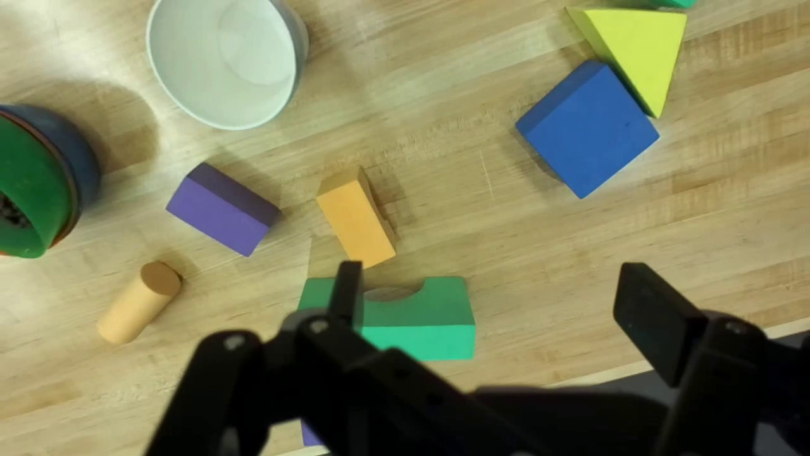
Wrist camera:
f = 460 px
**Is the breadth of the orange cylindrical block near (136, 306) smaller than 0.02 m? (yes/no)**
No

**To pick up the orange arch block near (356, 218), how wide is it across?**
It measures about 0.042 m.

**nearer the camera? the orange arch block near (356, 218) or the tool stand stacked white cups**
The tool stand stacked white cups.

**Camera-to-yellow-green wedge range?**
0.324 m or so.

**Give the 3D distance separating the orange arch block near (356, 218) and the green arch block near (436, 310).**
My estimate is 0.106 m.

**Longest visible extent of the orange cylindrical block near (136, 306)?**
0.087 m or so.

